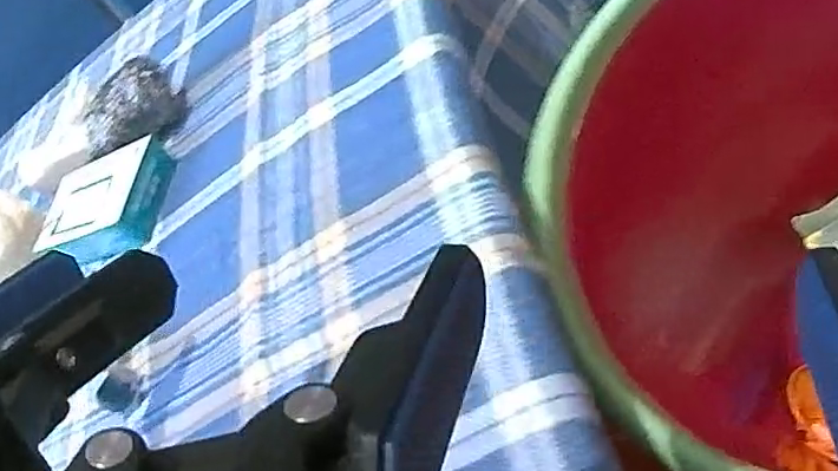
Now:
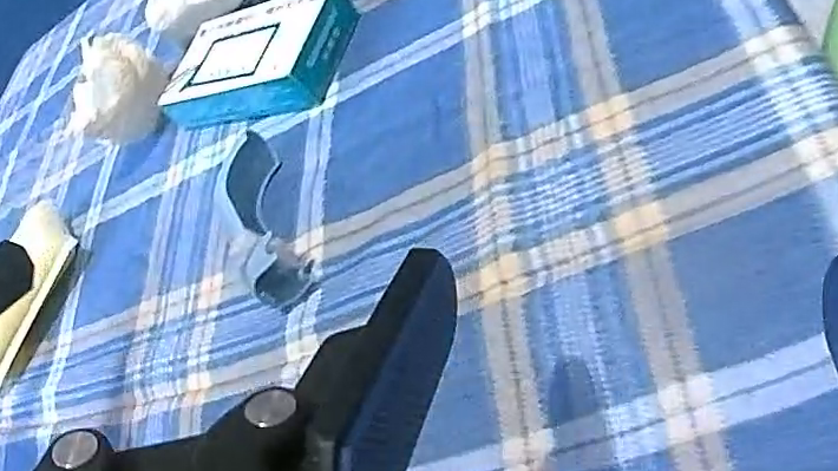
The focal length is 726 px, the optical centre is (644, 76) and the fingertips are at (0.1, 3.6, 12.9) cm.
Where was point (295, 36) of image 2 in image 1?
[123, 186]
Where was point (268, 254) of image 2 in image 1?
[104, 372]
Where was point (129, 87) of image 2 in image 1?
[11, 238]
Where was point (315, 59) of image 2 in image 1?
[139, 205]
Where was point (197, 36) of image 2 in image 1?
[59, 188]
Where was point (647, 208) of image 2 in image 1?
[348, 317]
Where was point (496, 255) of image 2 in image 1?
[251, 362]
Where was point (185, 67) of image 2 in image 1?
[51, 217]
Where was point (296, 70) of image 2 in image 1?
[124, 216]
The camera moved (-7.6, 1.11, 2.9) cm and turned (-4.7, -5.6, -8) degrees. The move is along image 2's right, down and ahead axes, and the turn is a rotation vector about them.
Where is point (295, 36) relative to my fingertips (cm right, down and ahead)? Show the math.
In image 1: (123, 186)
Lens distortion: too large to triangulate
Depth by eye ~ 25.3 cm
Right of the camera ~ -13.2 cm
Down from the camera ~ -1.5 cm
Offset = (right, down, depth) - fingertips = (-13.2, -1.5, 25.3) - (0.1, 3.6, 12.9) = (-13.3, -5.1, 12.4) cm
Between the fingers? no
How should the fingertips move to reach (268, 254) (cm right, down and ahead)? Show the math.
In image 1: (104, 372)
Lens distortion: too large to triangulate
Depth by eye ~ 18.5 cm
Right of the camera ~ -10.9 cm
Down from the camera ~ 5.2 cm
Offset = (right, down, depth) - fingertips = (-10.9, 5.2, 18.5) - (0.1, 3.6, 12.9) = (-11.0, 1.6, 5.6) cm
Between the fingers? no
